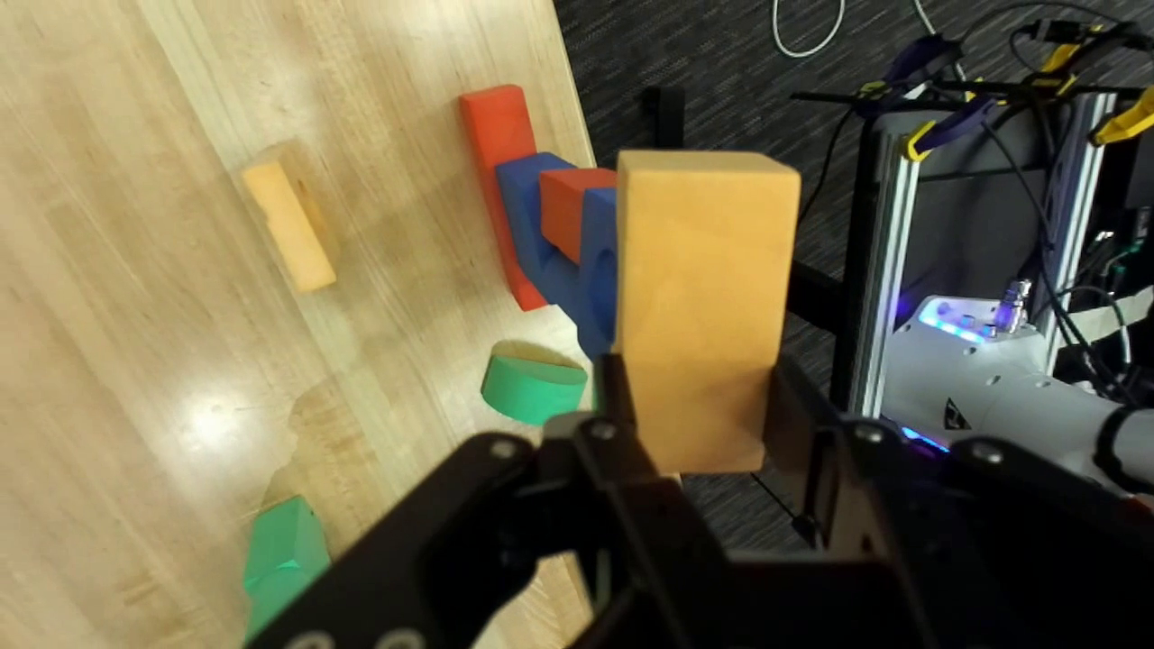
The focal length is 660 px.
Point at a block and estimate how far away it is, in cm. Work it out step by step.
Pixel: (708, 298)
Opposite edges: (699, 473), (709, 152)
Size in pixels = sqrt((709 - 699)^2 + (473 - 152)^2) = 321 px
True size: about 8.5 cm
Distance from the camera = focal length * true size / size in pixels = 660 * 8.5 / 321 = 17.5 cm
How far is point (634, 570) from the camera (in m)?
0.09
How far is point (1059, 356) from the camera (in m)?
0.86
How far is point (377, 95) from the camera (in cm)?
43.3
